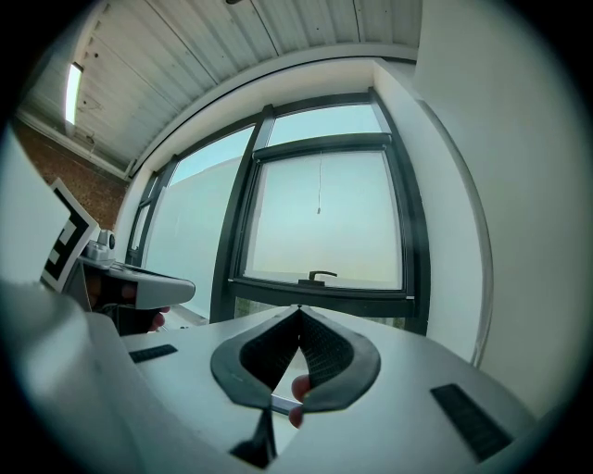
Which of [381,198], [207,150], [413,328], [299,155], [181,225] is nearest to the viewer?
[413,328]

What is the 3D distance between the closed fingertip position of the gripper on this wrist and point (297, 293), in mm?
485

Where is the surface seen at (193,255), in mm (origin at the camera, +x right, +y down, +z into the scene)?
(-785, 136, 879)

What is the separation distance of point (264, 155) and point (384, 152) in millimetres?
712

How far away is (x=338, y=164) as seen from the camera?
2.441 ft

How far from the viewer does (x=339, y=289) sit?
52.5 centimetres

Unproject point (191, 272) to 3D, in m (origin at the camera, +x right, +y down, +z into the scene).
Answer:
(-0.788, 0.255, 0.850)

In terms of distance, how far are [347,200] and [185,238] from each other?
1.229 m

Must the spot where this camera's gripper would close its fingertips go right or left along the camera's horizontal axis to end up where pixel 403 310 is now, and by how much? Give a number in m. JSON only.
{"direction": "right", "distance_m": 0.402}

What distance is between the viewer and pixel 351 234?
62.4cm

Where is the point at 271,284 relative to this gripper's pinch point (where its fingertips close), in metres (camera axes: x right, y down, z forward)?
(-0.118, 0.158, 0.493)

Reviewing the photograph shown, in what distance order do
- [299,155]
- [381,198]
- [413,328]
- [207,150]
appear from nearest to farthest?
1. [413,328]
2. [381,198]
3. [299,155]
4. [207,150]

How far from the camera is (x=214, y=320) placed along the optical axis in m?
0.583

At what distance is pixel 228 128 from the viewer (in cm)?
119.0

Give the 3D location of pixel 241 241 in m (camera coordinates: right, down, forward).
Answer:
(-0.312, 0.019, 0.713)

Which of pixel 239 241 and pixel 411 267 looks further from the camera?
pixel 239 241

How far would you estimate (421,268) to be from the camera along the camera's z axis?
1.347 feet

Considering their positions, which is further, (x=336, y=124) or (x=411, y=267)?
(x=336, y=124)

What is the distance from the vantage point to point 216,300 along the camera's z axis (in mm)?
607

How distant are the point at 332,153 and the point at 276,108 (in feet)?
2.930

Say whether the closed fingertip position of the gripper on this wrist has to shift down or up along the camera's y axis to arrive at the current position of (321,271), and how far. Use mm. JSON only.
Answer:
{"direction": "down", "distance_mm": 97}

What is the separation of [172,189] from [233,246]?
1.489m

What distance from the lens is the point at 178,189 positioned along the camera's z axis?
1.239m

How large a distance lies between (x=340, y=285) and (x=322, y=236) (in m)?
0.238

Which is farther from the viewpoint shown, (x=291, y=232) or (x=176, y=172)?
(x=176, y=172)

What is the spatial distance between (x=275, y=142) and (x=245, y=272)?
971mm

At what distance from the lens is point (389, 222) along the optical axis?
588mm
